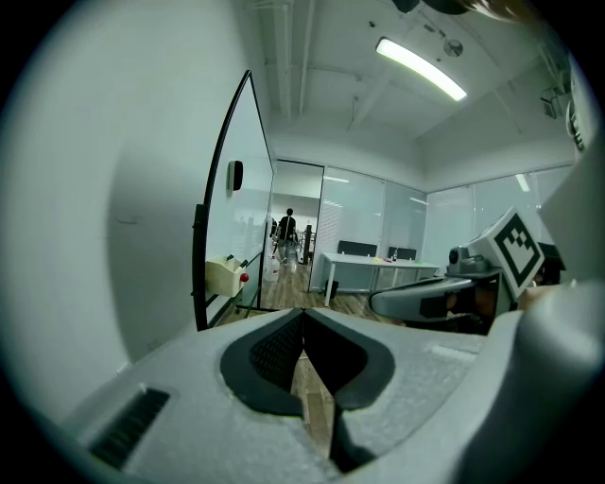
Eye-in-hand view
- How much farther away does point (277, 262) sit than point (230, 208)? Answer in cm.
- 221.0cm
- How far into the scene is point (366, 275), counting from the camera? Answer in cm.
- 256.6cm
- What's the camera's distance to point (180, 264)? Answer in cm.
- 27.7cm
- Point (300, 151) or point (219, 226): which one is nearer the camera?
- point (219, 226)
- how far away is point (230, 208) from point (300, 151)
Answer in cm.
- 245.3cm
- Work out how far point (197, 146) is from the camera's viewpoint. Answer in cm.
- 25.9cm
